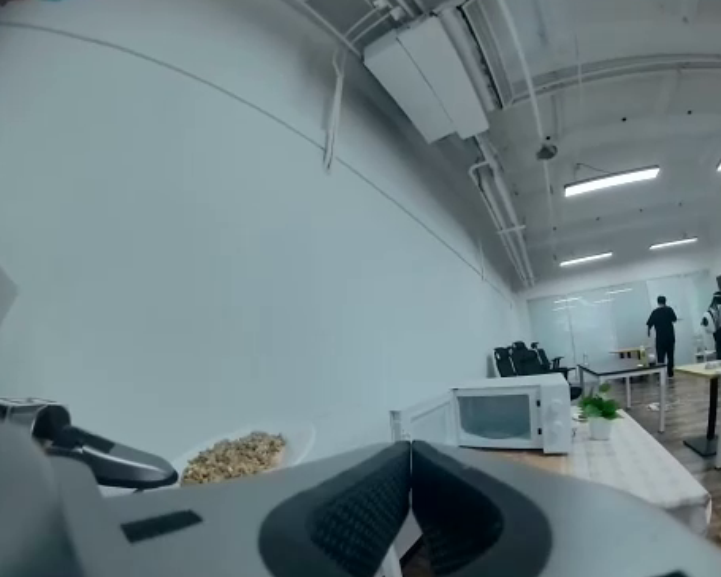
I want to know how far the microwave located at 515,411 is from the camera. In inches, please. 26.1 in
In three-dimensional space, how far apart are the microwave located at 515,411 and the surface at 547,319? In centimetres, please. 581.3 cm
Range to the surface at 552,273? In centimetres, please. 488.3 cm
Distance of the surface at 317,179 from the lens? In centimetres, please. 106.6 cm
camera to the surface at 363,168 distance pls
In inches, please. 53.9 in
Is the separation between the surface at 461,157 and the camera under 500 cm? yes
